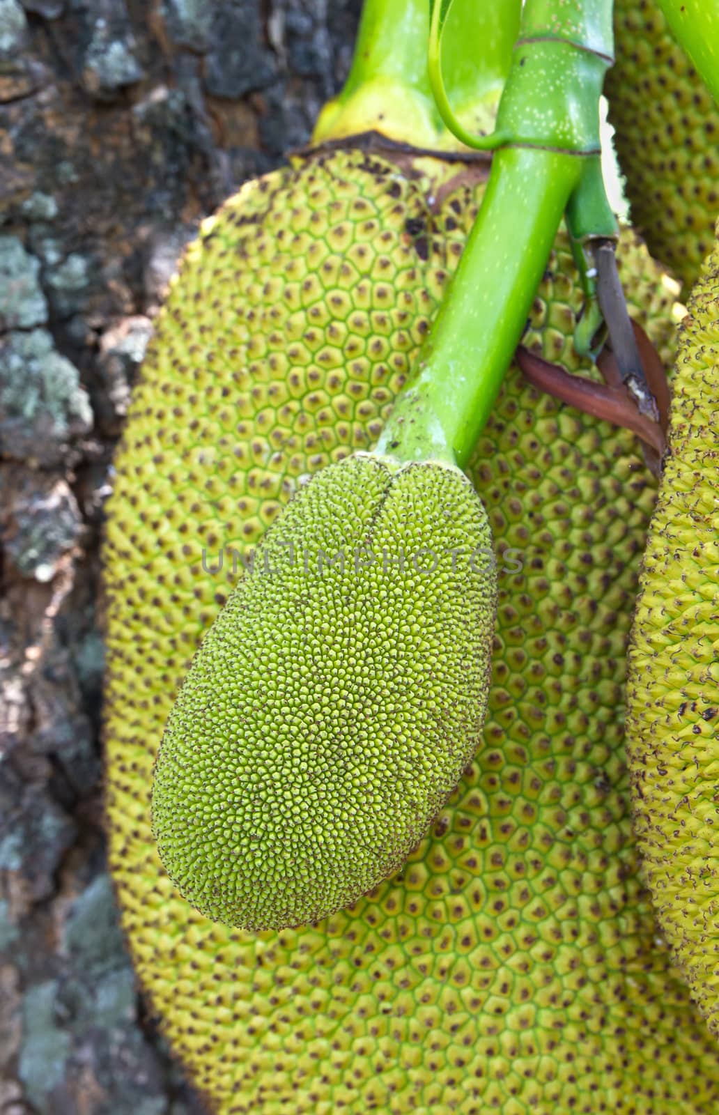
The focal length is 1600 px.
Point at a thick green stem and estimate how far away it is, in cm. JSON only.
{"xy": [483, 308], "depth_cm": 45.2}
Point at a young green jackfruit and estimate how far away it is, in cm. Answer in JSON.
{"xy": [330, 698], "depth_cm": 40.2}
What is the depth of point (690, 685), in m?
0.41
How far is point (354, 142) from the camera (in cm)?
51.5
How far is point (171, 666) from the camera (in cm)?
50.7
